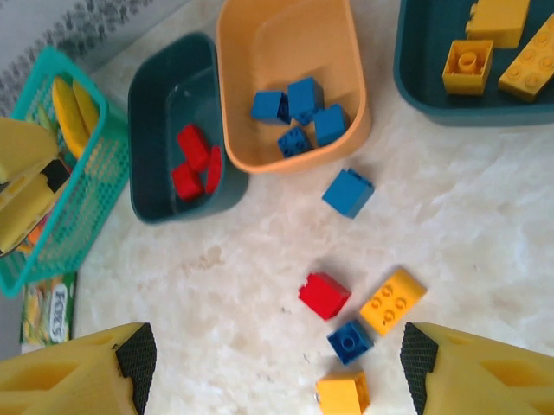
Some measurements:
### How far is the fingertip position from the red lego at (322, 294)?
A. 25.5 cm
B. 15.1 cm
A. 25.5 cm

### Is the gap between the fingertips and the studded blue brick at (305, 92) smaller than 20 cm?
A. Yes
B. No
B. No

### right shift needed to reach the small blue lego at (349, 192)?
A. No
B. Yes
B. Yes

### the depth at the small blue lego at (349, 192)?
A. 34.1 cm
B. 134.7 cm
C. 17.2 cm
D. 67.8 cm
A. 34.1 cm

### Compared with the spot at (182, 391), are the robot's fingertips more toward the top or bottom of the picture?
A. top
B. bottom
A. top

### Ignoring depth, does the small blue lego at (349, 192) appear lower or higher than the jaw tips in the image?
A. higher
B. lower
A. higher

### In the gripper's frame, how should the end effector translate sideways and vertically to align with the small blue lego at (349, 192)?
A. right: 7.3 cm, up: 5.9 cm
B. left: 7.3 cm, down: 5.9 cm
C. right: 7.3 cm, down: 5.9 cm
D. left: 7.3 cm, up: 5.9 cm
C. right: 7.3 cm, down: 5.9 cm

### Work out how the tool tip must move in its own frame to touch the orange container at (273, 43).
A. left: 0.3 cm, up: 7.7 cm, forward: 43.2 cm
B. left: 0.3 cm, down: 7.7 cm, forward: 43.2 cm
A. left: 0.3 cm, up: 7.7 cm, forward: 43.2 cm

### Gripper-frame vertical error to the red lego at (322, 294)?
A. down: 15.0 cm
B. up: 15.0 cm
A. down: 15.0 cm

